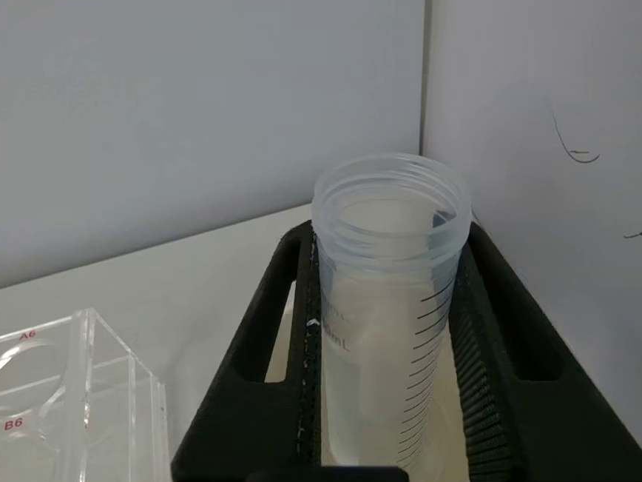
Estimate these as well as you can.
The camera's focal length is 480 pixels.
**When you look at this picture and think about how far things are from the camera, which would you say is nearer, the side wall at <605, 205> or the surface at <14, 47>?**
side wall at <605, 205>

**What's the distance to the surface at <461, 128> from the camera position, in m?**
0.272

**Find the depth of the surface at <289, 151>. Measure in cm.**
30.5

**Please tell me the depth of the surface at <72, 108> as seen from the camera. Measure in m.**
0.252

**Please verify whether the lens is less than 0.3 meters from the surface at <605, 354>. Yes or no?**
Yes.

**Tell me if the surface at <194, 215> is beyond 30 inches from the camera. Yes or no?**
No.

